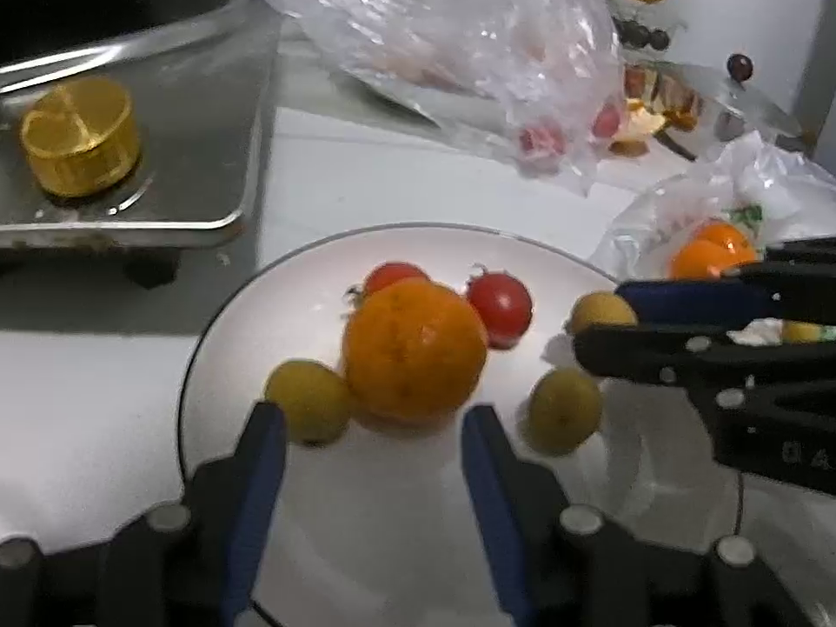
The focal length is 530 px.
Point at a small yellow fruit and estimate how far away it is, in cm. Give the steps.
Position in the image: (311, 393)
Opposite edges: (287, 361), (335, 439)
Size in pixels = sqrt((335 - 287)^2 + (439 - 361)^2) = 92 px
Real size ≈ 2.7 cm
Distance from the camera = focal length * real size / size in pixels = 530 * 2.7 / 92 = 15.6 cm
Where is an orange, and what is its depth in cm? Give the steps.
Position in the image: (413, 342)
Opposite edges: (398, 421), (429, 282)
Size in pixels = sqrt((429 - 398)^2 + (421 - 282)^2) = 142 px
Real size ≈ 4.2 cm
Distance from the camera = focal length * real size / size in pixels = 530 * 4.2 / 142 = 15.7 cm
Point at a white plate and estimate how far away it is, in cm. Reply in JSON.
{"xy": [374, 570], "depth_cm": 12.9}
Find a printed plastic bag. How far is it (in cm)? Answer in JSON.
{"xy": [466, 4], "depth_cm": 30.1}
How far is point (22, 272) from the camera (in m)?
0.217
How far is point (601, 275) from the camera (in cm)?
20.3
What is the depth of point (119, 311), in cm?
20.7
